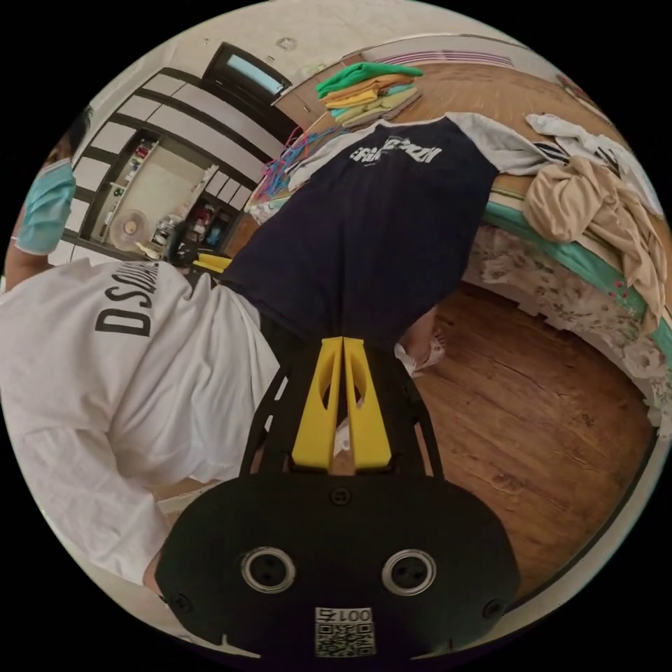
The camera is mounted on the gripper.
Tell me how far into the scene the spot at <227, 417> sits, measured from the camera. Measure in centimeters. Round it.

Roughly 19 cm

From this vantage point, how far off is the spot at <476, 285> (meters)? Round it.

Roughly 0.65 m

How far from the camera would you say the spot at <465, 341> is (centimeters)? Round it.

Roughly 64 cm

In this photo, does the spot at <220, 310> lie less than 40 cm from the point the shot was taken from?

Yes

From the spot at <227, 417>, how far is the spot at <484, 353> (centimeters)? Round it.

Roughly 77 cm

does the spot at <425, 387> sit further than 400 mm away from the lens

Yes

